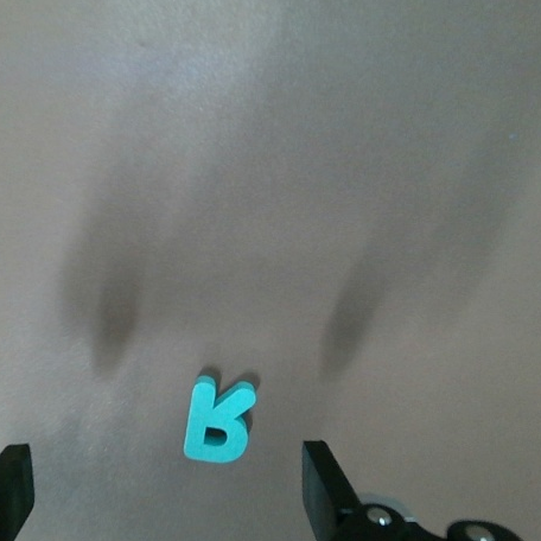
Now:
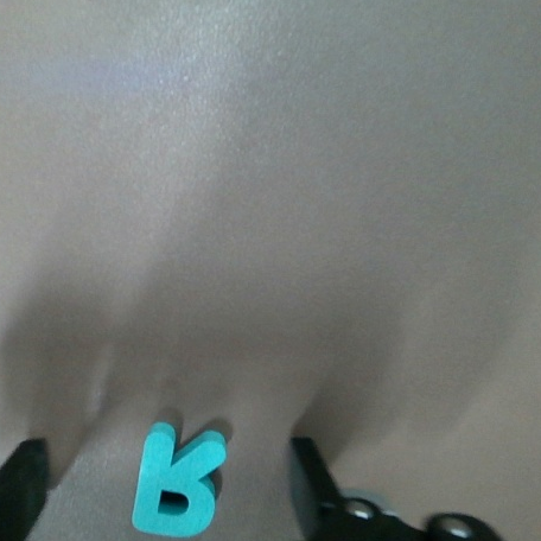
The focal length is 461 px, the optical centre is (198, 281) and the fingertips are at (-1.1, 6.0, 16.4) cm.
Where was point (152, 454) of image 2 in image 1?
[198, 399]
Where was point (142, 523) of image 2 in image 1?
[192, 452]
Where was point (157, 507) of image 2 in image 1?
[202, 439]
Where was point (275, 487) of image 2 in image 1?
[295, 423]
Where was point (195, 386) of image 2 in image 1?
[230, 347]
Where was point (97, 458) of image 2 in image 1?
[154, 404]
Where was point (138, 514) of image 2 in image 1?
[188, 445]
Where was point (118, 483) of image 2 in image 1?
[171, 422]
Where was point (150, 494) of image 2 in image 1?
[197, 429]
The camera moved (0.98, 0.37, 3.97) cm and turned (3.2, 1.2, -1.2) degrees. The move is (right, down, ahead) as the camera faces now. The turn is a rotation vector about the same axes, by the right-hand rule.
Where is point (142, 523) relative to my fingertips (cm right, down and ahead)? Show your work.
Match in image 1: (192, 452)
Lens distortion: small
Without the rotation = (192, 452) rotated by (-3.2, -1.2, 1.2) degrees = (178, 482)
Shift in y = 482 - 523 = -41 px
Pixels from centre = 482 - 281 = 201 px
Depth = (focal length * move down - pixels from centre * move ahead) / shift = (461 * 0.37 - 201 * 3.97) / (-41) = (170.57 - 797.97) / (-41) = -627.4 / (-41) = 15.3 cm
Right of the camera = (x - centre x) * depth / focal length = (142 - 198) * 15.3 / 461 = -1.9 cm
Down from the camera = (y - centre y) * depth / focal length = (523 - 281) * 15.3 / 461 = 8.0 cm
Offset = (right, down, depth) - fingertips = (-1.9, 8.0, 15.3) - (-1.1, 6.0, 16.4) = (-0.8, 2.0, -1.1) cm
Between the fingers? no
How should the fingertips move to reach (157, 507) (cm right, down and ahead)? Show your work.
Match in image 1: (202, 439)
Lens distortion: small
Without the rotation = (202, 439) rotated by (-3.2, -1.2, 1.2) degrees = (189, 468)
Shift in y = 468 - 507 = -39 px
Pixels from centre = 468 - 281 = 187 px
Depth = (focal length * move down - pixels from centre * move ahead) / shift = (461 * 0.37 - 187 * 3.97) / (-39) = (170.57 - 742.39) / (-39) = -571.82 / (-39) = 14.7 cm
Right of the camera = (x - centre x) * depth / focal length = (157 - 198) * 14.7 / 461 = -1.3 cm
Down from the camera = (y - centre y) * depth / focal length = (507 - 281) * 14.7 / 461 = 7.2 cm
Offset = (right, down, depth) - fingertips = (-1.3, 7.2, 14.7) - (-1.1, 6.0, 16.4) = (-0.2, 1.2, -1.7) cm
Between the fingers? maybe
